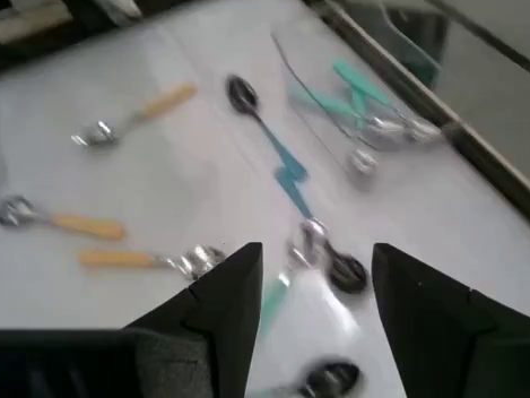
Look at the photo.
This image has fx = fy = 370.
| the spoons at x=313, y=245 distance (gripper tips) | 32.9 cm |
